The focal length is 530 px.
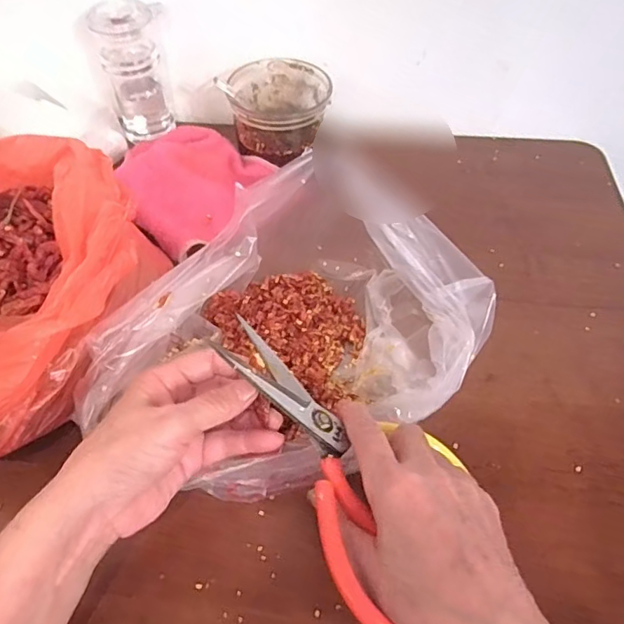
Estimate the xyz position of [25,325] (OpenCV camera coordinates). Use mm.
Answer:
(-169, 8, 312)

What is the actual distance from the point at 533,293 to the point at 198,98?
422 mm

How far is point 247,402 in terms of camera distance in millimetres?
316

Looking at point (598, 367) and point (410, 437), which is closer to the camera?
point (410, 437)

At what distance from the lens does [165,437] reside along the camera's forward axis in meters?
0.277

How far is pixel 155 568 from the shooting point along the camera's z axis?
329 mm

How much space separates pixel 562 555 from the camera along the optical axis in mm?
338

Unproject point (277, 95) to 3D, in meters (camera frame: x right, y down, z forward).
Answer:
(-0.038, -0.240, 0.583)

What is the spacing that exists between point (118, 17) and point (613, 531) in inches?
23.40

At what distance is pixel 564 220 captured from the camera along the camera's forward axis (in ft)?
1.707

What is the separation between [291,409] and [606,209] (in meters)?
0.417

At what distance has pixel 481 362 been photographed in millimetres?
425

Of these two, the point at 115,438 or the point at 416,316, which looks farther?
the point at 416,316

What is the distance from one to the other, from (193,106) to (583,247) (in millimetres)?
445

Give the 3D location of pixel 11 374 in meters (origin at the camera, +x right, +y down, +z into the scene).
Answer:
(-0.176, 0.037, 0.310)

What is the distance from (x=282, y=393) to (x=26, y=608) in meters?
0.164

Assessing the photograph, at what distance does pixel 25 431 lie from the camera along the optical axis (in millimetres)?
334

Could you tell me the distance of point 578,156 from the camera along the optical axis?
1.939ft

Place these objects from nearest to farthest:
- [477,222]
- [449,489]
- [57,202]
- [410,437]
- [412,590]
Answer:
[412,590]
[449,489]
[410,437]
[57,202]
[477,222]

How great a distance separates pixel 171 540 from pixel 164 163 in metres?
0.341

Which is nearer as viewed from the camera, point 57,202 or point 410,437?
point 410,437

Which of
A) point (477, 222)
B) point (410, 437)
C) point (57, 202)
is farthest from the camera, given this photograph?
point (477, 222)

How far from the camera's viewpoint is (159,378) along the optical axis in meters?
0.311
